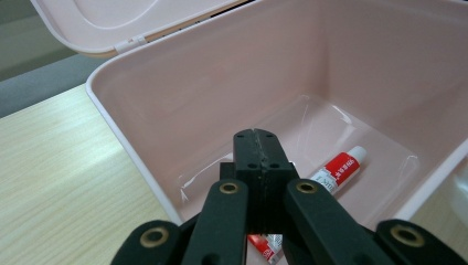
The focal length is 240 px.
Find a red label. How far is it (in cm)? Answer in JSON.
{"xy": [341, 167], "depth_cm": 21.5}
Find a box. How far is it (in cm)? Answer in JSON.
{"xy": [337, 73], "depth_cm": 28.0}
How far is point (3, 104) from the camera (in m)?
1.585
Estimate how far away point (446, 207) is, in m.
0.193
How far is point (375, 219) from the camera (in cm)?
19.2
